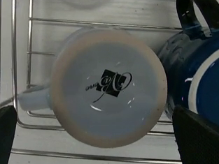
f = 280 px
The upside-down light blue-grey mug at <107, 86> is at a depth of 154mm.
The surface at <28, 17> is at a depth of 258mm.
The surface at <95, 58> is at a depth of 150mm.
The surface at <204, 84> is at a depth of 165mm.
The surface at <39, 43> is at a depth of 264mm.
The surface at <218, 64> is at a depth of 164mm.
